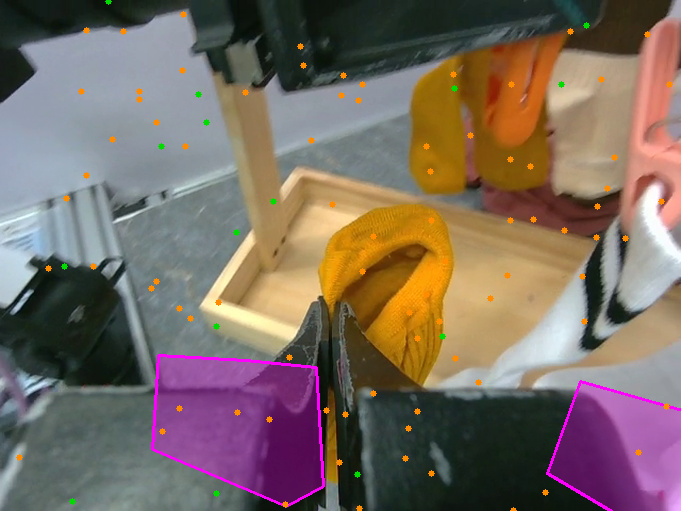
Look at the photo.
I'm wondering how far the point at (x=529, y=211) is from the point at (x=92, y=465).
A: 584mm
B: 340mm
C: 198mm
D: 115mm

A: 584mm

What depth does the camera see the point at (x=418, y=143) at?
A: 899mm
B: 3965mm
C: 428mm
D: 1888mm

C: 428mm

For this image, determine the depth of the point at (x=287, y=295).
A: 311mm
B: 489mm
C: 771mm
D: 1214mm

B: 489mm

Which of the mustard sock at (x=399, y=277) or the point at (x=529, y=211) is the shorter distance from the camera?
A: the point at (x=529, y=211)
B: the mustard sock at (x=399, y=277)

B: the mustard sock at (x=399, y=277)

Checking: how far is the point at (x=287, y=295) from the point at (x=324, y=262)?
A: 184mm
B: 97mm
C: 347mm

C: 347mm

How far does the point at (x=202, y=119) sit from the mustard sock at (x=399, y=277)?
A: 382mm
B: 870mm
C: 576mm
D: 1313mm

C: 576mm

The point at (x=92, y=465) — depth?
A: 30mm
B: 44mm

A: 30mm

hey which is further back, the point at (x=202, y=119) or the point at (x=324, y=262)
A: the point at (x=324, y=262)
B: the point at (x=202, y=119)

B: the point at (x=202, y=119)

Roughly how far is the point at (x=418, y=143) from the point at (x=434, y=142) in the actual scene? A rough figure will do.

21mm

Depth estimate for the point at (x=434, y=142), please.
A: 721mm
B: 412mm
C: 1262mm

B: 412mm

